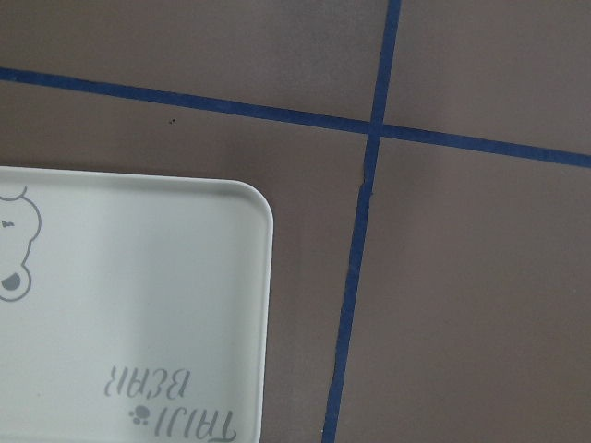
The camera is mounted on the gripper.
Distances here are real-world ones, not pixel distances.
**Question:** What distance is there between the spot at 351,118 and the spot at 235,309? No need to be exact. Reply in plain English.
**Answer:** Approximately 177 mm.

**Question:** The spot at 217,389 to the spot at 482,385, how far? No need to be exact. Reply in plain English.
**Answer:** Estimated: 211 mm.

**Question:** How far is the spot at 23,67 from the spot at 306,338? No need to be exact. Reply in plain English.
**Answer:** Best guess: 310 mm.

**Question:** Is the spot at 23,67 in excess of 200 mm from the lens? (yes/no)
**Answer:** yes

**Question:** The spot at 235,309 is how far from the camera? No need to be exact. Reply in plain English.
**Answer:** Estimated at 336 mm.

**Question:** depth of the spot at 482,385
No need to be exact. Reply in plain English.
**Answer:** Close to 340 mm.

